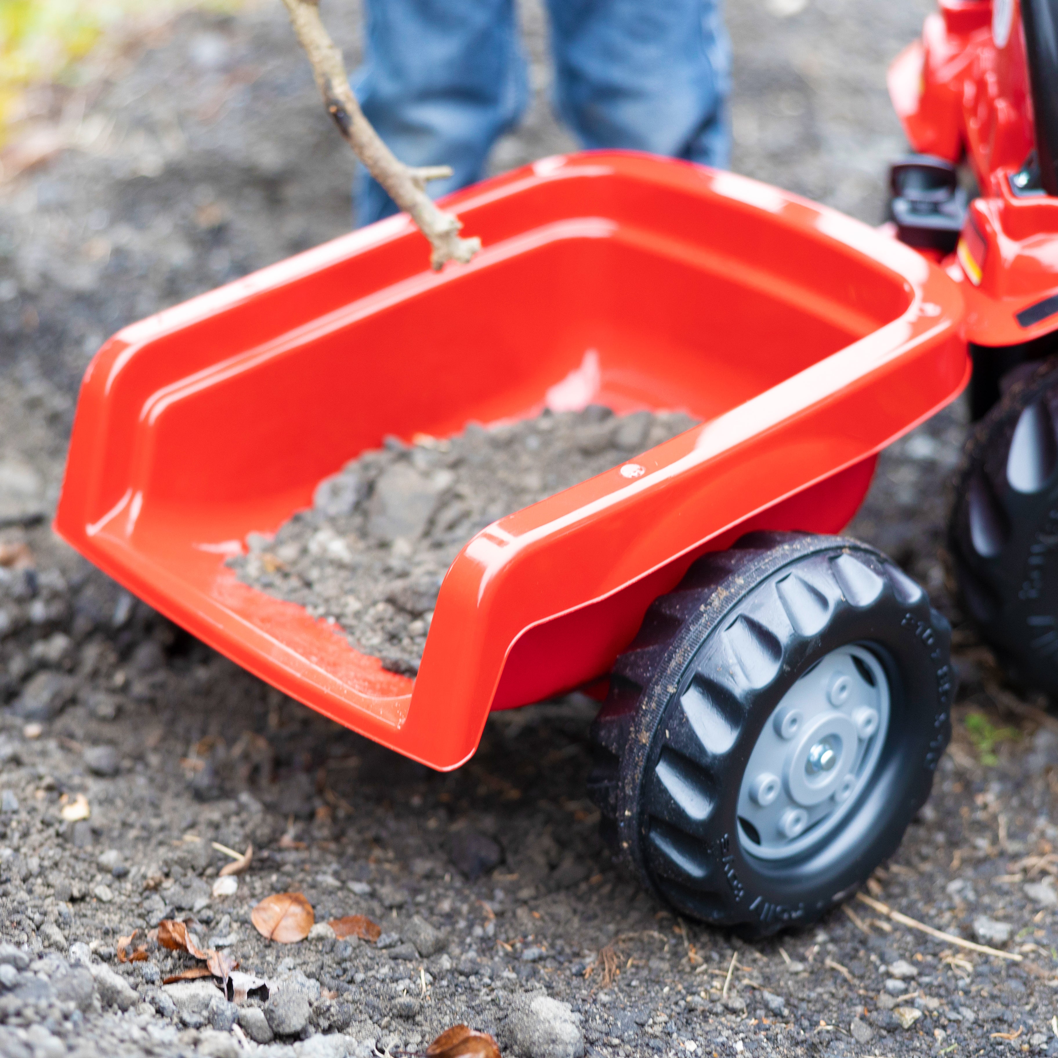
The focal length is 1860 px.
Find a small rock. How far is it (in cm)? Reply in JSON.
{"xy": [401, 504], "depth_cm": 116.9}
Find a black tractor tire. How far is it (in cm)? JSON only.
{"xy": [734, 700], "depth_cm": 95.3}
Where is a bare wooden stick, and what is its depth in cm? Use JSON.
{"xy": [934, 931], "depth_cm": 107.6}
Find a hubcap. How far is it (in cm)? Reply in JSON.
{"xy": [815, 753], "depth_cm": 101.9}
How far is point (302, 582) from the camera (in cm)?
112.1
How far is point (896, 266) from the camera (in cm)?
110.4
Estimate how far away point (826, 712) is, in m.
1.022
